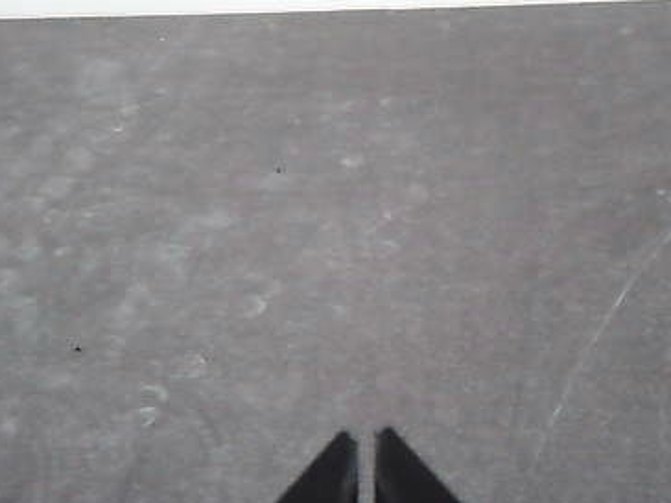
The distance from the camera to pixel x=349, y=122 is 512 mm.
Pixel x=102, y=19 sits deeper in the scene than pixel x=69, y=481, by 436 mm.
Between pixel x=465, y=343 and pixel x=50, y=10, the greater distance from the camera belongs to pixel x=50, y=10.
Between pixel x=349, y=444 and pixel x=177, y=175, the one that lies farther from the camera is pixel x=177, y=175.
